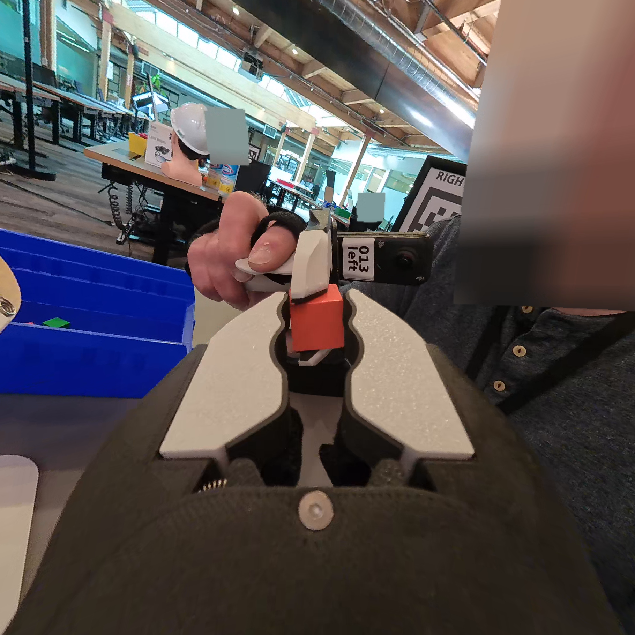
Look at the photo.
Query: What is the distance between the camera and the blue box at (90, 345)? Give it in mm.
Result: About 288 millimeters.
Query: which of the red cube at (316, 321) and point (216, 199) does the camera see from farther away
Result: Point (216, 199).
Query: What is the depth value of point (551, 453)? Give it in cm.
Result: About 27.1 centimeters.
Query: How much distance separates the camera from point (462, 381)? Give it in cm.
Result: About 7.9 centimeters.
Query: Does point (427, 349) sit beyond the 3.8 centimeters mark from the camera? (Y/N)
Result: Y.
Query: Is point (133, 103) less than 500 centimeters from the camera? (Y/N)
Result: Y.
